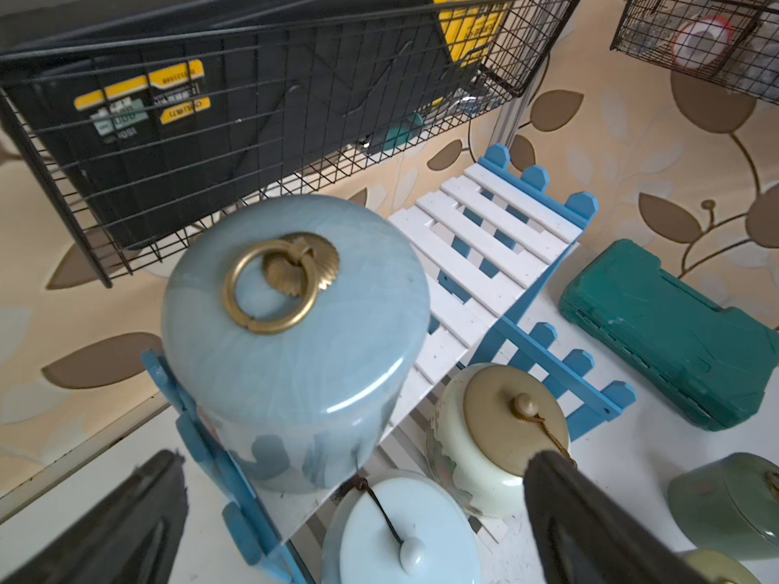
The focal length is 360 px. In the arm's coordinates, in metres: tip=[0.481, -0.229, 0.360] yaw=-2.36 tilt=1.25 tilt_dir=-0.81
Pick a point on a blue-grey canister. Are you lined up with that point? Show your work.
Blue-grey canister: pixel (292, 346)
Spot straight below the gripper: (340, 572)
Offset right in the picture ≈ -0.018 m
Offset up in the picture ≈ 0.018 m
Picture right, in the arm's axes = (cos(yaw), sin(yaw)) = (cos(-2.36), sin(-2.36)) = (-0.710, -0.704)
Picture up, in the arm's axes = (-sin(yaw), cos(yaw)) = (0.704, -0.710)
Move = offset right · picture right + offset up · picture up = -0.018 · (-0.710, -0.704) + 0.018 · (0.704, -0.710) = (0.025, 0.000) m
New position = tip + move = (0.481, -0.229) + (0.025, 0.000) = (0.506, -0.229) m
Length of the move = √(0.025² + 0.000²) = 0.025 m
Lined up (within 0.02 m)? 0.025 ≥ 0.02, so no
